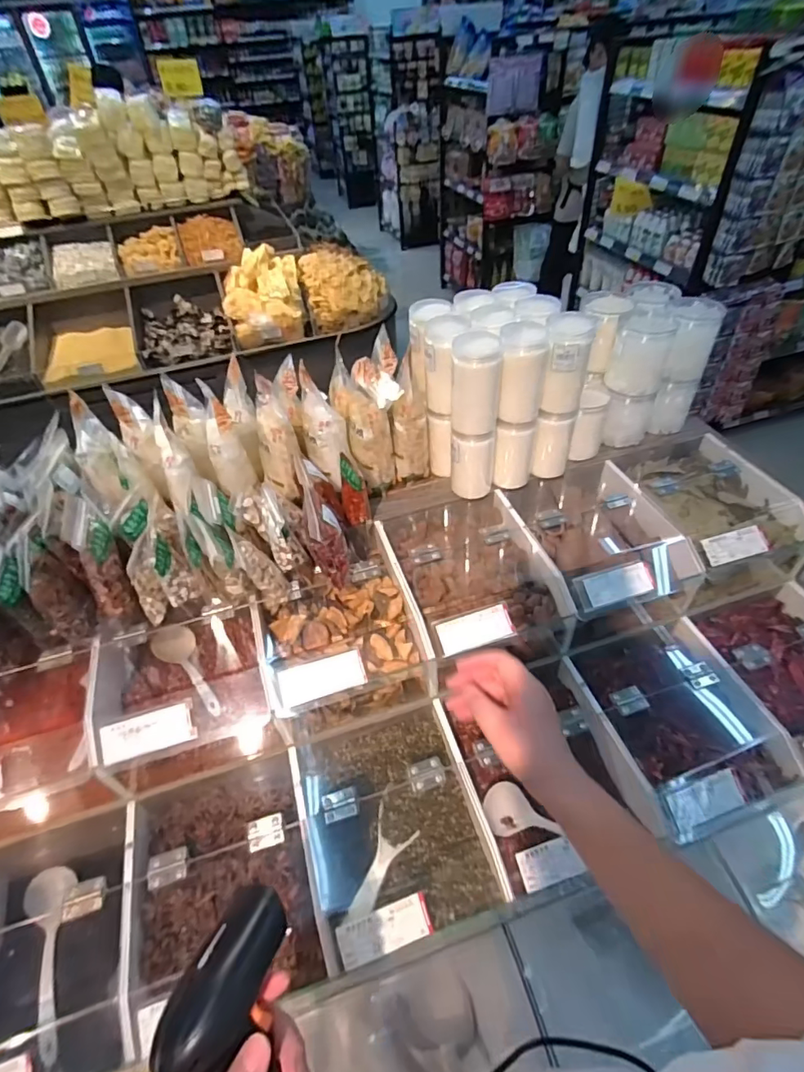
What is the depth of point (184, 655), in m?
0.673
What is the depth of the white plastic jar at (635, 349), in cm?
77.9
